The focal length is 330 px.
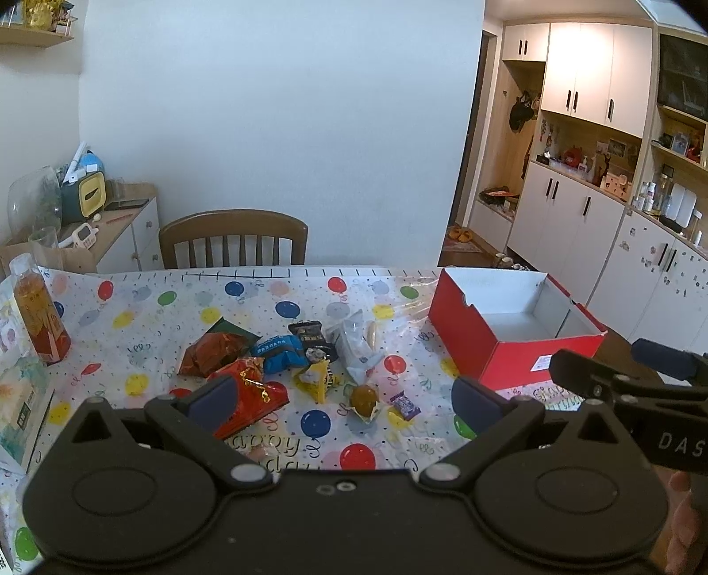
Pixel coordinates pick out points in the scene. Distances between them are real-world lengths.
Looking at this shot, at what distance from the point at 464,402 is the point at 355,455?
29.1 cm

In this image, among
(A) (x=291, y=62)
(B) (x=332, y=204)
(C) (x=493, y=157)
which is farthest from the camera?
(C) (x=493, y=157)

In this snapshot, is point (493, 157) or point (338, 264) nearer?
point (338, 264)

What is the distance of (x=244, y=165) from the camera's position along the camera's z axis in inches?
44.85

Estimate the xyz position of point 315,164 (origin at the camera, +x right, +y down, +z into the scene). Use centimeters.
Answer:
(-12.6, -53.4, 120.8)

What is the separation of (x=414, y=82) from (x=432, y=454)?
1287 millimetres

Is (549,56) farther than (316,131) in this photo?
Yes

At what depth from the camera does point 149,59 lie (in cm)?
78.9

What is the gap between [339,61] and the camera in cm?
98.6

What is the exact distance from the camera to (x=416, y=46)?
99.1cm

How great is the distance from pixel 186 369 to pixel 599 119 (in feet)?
8.336

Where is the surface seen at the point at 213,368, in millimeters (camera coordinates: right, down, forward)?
(-173, 86, 392)

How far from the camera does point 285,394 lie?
0.395 meters

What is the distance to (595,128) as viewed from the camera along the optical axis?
1654mm

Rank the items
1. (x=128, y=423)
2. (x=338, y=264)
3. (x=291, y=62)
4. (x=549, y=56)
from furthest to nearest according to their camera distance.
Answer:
(x=549, y=56)
(x=338, y=264)
(x=291, y=62)
(x=128, y=423)

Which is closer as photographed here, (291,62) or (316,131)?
(291,62)

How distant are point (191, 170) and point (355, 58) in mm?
751

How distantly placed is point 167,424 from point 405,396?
0.408 meters

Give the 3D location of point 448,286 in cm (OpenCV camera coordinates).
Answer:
(17.4, -2.5, 55.4)

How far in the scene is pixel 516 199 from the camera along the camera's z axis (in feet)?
8.391

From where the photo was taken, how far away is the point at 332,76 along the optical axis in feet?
3.335

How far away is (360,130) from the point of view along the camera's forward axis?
1.167m

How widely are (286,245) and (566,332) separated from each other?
32.75 inches
